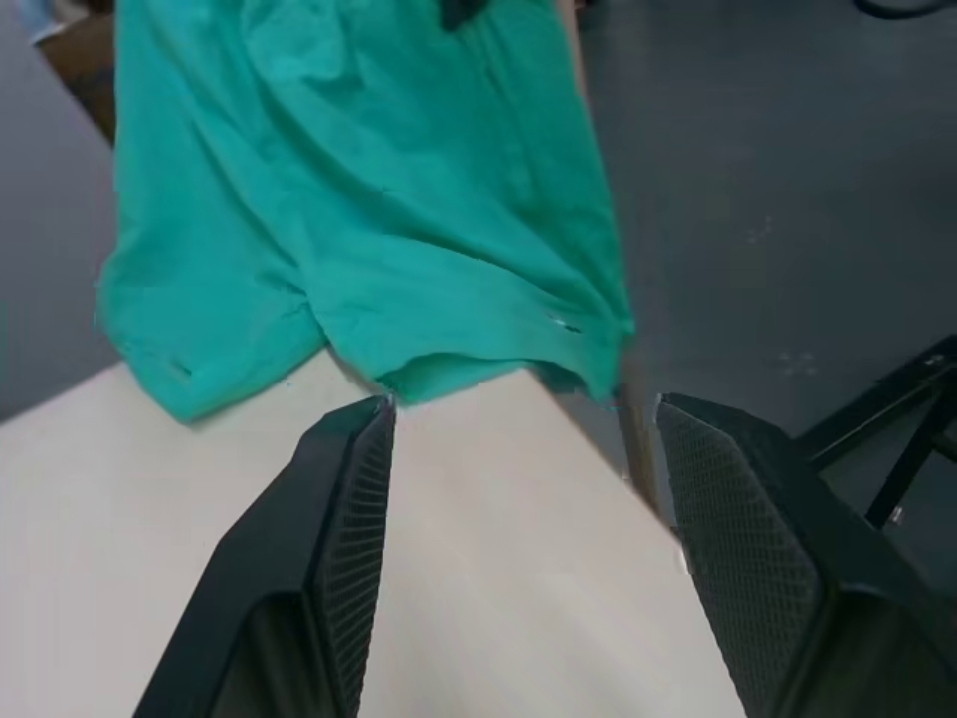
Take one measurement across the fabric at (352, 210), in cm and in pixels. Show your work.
Actual size ≈ 31.4 cm
Opposite edges: (118, 210), (610, 210)
Size in pixels = 610 − 118 = 492 px
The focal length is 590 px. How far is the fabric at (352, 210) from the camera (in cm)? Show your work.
Distance from the camera = focal length × actual size ÷ size in pixels = 590 × 31.4 ÷ 492 = 37.7 cm
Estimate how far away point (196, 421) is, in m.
0.379
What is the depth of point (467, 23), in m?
0.345
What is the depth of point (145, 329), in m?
0.378
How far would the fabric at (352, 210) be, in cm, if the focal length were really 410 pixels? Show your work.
Distance from the camera = focal length × actual size ÷ size in pixels = 410 × 31.4 ÷ 492 = 26.2 cm
